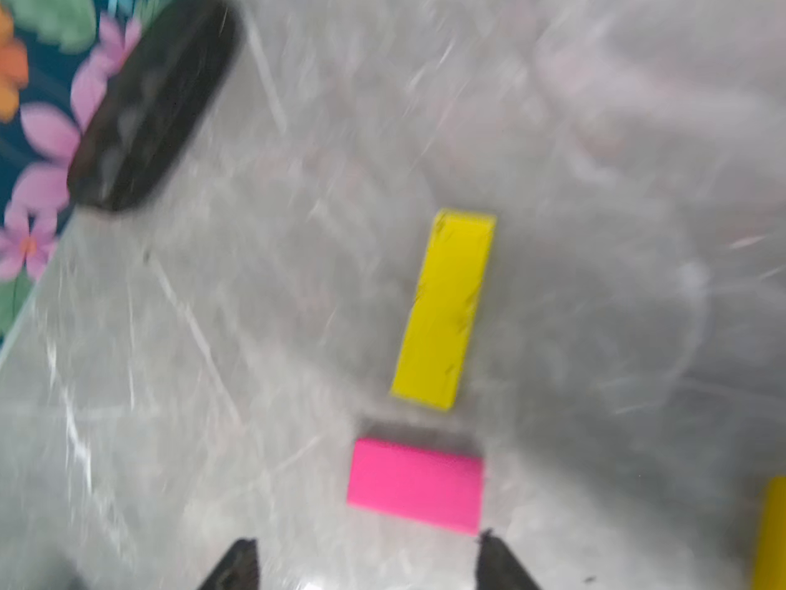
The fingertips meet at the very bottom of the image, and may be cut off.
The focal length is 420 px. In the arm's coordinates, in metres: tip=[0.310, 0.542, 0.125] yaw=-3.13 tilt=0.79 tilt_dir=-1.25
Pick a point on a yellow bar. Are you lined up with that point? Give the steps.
Yellow bar: pixel (442, 312)
Going straight down, the gripper lands at: (416, 513)
Offset right in the picture ≈ 0.015 m
Offset up in the picture ≈ 0.082 m
Picture right, in the arm's axes = (cos(yaw), sin(yaw)) = (cos(-3.13), sin(-3.13)) = (-1.000, -0.012)
Picture up, in the arm's axes = (-sin(yaw), cos(yaw)) = (0.012, -1.000)
Move = offset right · picture right + offset up · picture up = 0.015 · (-1.000, -0.012) + 0.082 · (0.012, -1.000) = (-0.014, -0.082) m
Goal = tip + move = (0.310, 0.542) + (-0.014, -0.082) = (0.296, 0.460) m
Length of the move = √((-0.014)² + (-0.082)²) = 0.083 m
Lined up (within 0.02 m)? 0.083 ≥ 0.02, so no
